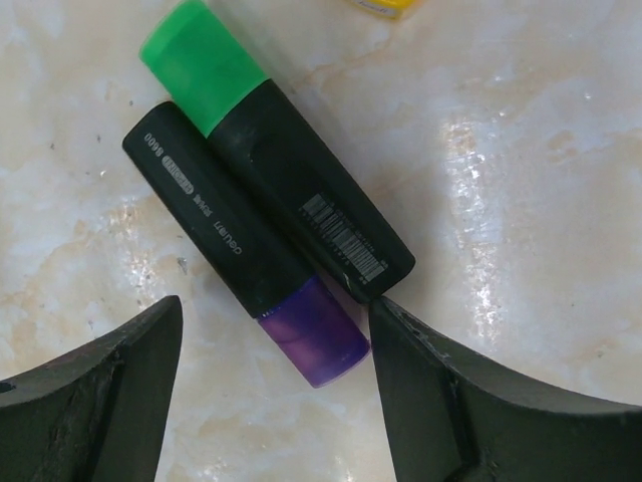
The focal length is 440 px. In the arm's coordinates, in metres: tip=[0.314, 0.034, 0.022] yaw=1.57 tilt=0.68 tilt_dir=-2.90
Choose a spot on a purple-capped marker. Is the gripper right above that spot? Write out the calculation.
Purple-capped marker: at (248, 245)
Where the gripper would land: (275, 303)
Error right in the picture: about -0.007 m
Error up in the picture: about 0.022 m
Picture right, in the arm's axes = (cos(yaw), sin(yaw)) = (cos(1.57), sin(1.57)) = (0.001, 1.000)
Picture up, in the arm's axes = (-sin(yaw), cos(yaw)) = (-1.000, 0.001)
Move = error right * picture right + error up * picture up = -0.007 * (0.001, 1.000) + 0.022 * (-1.000, 0.001) = (-0.022, -0.007) m
Target = tip + move = (0.314, 0.034) + (-0.022, -0.007) = (0.292, 0.027) m
Distance to move = sqrt((-0.022)^2 + (-0.007)^2) = 0.023 m
Lined up (within 0.02 m)? 0.023 >= 0.02, so no
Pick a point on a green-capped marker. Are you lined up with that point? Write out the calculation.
Green-capped marker: at (292, 191)
Where the gripper would land: (275, 303)
Error right in the picture: about 0.007 m
Error up in the picture: about 0.039 m
Picture right, in the arm's axes = (cos(yaw), sin(yaw)) = (cos(1.57), sin(1.57)) = (0.001, 1.000)
Picture up, in the arm's axes = (-sin(yaw), cos(yaw)) = (-1.000, 0.001)
Move = error right * picture right + error up * picture up = 0.007 * (0.001, 1.000) + 0.039 * (-1.000, 0.001) = (-0.039, 0.007) m
Target = tip + move = (0.314, 0.034) + (-0.039, 0.007) = (0.275, 0.041) m
Distance to move = sqrt((-0.039)^2 + 0.007^2) = 0.040 m
Lined up (within 0.02 m)? 0.040 >= 0.02, so no
